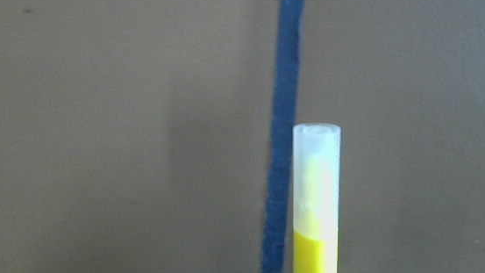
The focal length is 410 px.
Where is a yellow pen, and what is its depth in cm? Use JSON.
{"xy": [317, 142], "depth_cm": 13.5}
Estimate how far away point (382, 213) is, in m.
0.17
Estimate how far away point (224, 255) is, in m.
0.18
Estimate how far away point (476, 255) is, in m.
0.17
